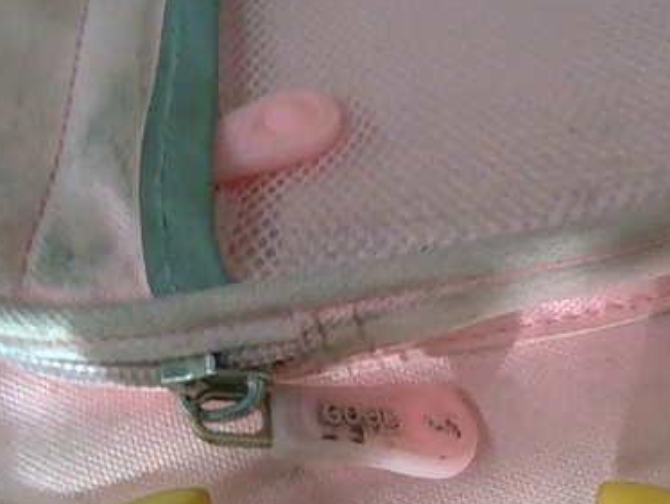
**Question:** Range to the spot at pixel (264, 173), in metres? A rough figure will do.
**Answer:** 0.11

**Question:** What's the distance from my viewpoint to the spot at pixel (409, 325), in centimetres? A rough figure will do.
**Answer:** 9

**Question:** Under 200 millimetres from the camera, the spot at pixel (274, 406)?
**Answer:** yes

